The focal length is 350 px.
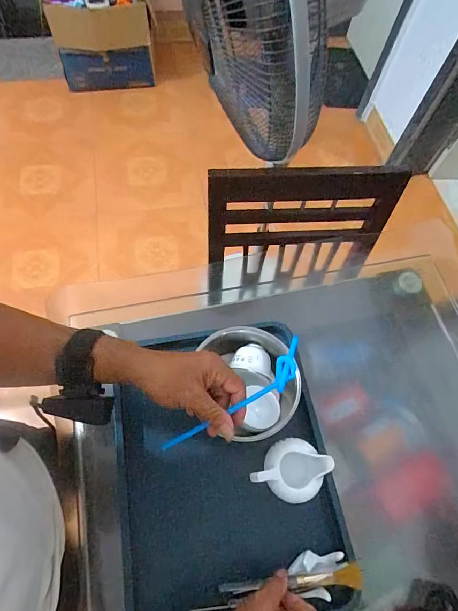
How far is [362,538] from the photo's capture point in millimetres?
595

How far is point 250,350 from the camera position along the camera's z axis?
1.742 feet

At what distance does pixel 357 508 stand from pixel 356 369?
0.791 ft

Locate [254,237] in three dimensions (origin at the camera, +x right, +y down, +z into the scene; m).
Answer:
(0.049, -0.127, 0.666)

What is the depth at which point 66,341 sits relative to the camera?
0.38 meters

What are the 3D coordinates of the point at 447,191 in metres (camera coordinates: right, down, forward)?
(1.173, -0.613, 1.897)

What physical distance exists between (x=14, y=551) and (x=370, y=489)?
0.55m

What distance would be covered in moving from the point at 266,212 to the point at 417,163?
161.1 centimetres

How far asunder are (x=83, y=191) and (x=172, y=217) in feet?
1.44

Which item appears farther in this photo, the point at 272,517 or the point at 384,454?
the point at 384,454

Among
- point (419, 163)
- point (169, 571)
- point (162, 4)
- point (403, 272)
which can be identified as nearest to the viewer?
point (169, 571)

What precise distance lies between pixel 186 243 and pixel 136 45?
112.6 centimetres

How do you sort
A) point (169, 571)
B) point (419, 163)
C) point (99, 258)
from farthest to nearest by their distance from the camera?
point (419, 163)
point (99, 258)
point (169, 571)

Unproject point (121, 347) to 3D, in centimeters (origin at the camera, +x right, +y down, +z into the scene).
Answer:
(-11.4, 4.4, 37.3)

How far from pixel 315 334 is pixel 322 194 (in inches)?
10.07

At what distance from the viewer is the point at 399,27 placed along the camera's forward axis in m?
1.68

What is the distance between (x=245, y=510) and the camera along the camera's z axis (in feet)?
1.70

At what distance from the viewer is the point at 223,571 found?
490mm

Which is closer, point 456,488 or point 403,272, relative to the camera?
point 456,488

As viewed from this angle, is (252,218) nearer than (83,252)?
Yes

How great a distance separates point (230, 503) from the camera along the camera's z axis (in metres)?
0.52

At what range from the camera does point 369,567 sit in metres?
0.57

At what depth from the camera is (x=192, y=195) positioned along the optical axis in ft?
5.82
